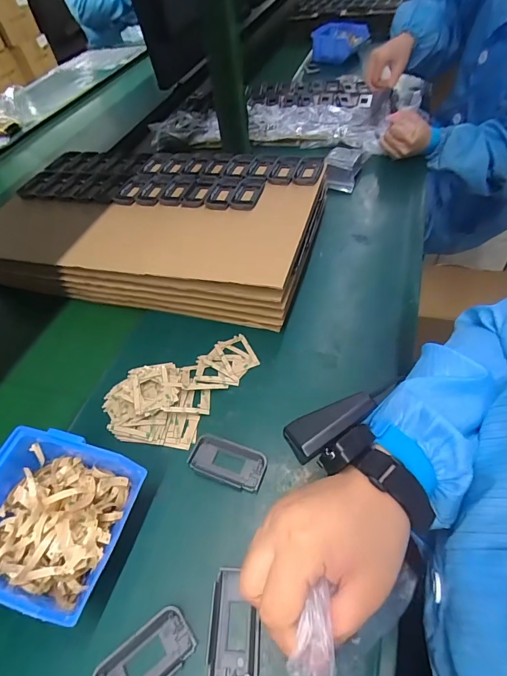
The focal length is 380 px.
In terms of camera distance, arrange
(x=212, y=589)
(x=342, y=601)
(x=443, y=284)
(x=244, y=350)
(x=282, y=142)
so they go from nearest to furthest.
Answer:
(x=342, y=601) → (x=212, y=589) → (x=244, y=350) → (x=282, y=142) → (x=443, y=284)

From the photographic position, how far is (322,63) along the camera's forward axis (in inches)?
39.89

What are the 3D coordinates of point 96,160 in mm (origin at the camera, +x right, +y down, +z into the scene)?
(-289, -327, 693)

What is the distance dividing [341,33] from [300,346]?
1029mm

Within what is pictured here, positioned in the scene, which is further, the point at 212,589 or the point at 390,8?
the point at 390,8

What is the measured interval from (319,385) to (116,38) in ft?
7.82

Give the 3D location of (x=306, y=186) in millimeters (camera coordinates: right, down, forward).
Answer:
(78, -223, 553)

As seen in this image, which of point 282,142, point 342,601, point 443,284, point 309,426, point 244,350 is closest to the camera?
point 342,601

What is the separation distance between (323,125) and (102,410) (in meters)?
0.69

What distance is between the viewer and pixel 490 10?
2.191ft

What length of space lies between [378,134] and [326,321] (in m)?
0.45

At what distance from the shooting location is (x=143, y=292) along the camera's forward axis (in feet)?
1.66

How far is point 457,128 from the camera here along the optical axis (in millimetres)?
661

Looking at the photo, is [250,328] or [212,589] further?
[250,328]

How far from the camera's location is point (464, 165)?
0.68m

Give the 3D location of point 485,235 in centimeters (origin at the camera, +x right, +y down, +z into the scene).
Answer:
(58.6, -25.8, 95.1)

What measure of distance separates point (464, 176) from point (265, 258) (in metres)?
0.43

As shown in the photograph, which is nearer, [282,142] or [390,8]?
[282,142]

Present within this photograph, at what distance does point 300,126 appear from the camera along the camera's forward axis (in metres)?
0.77

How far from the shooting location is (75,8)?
176.5 centimetres

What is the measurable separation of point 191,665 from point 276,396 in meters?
0.24

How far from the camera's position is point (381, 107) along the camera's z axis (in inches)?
28.51

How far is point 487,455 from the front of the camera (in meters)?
0.26
